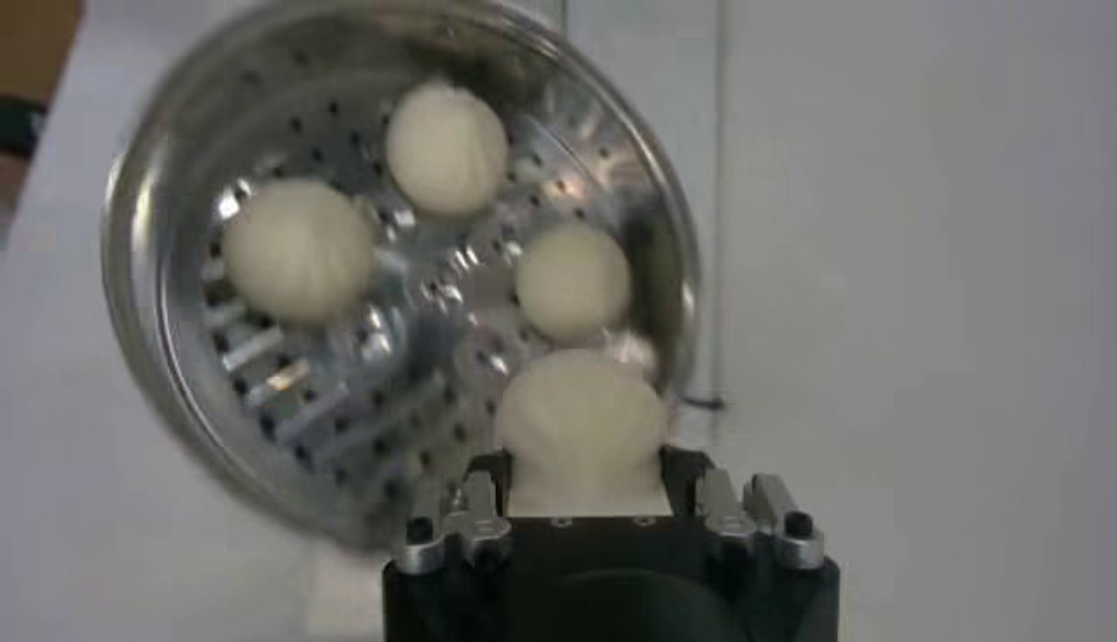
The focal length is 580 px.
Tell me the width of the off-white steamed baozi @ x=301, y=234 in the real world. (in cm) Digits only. 7.2
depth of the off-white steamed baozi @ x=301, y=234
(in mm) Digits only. 285
